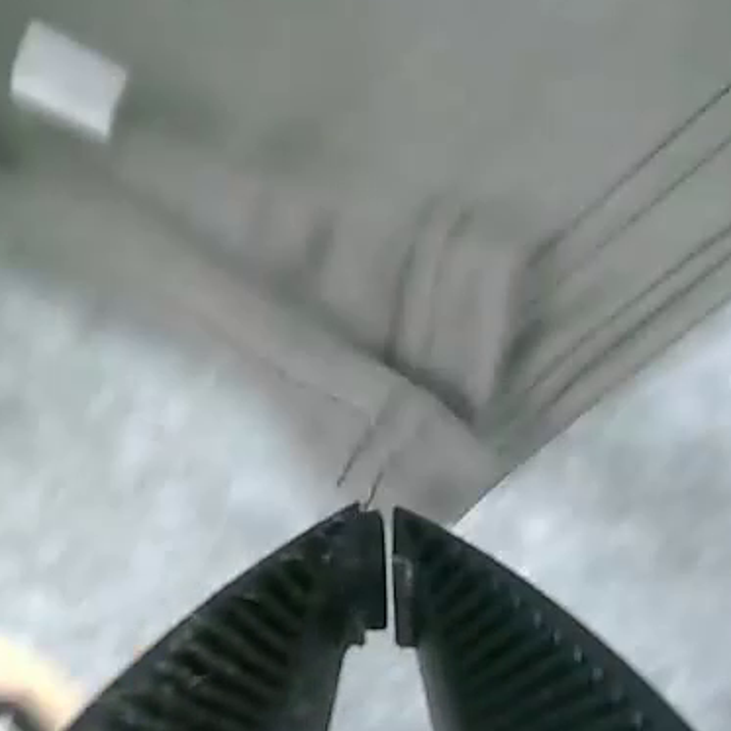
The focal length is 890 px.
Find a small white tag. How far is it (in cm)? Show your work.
Position in the image: (67, 71)
Endpoints: (49, 121), (86, 47)
Size in the image = √((86 - 49)² + (121 - 47)²) = 83 px
Physical size ≈ 1.5 cm
Distance = focal length · physical size / size in the image = 890 · 1.5 / 83 = 16.1 cm
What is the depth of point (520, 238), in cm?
17.1
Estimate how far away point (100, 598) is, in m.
0.211
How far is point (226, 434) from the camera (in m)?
0.191
